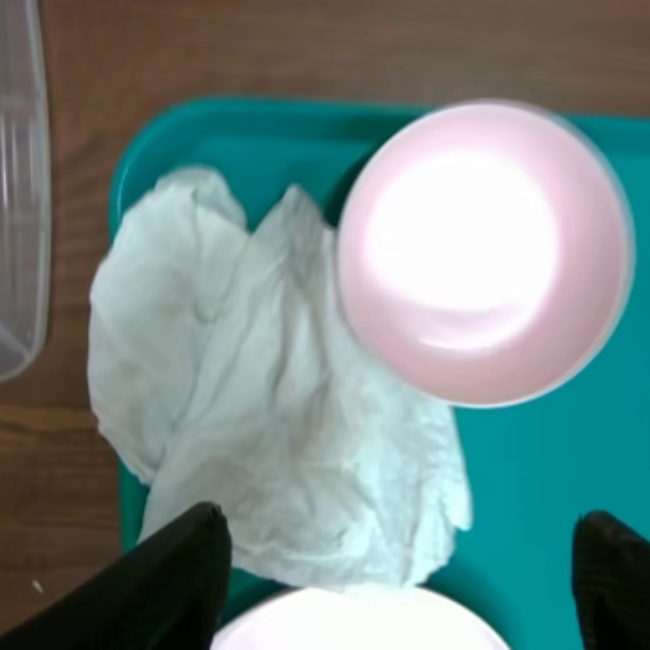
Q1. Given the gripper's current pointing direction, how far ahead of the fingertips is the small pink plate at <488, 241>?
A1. 19.1 centimeters from the fingertips.

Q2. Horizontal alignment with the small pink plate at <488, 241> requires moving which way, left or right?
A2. Hmm, right.

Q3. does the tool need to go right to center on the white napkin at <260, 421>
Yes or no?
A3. no

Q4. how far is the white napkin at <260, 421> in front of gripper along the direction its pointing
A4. Looks like 14.2 centimeters.

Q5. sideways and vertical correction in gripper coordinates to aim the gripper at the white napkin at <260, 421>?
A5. You'd move 6.3 centimeters left and 7.8 centimeters down.

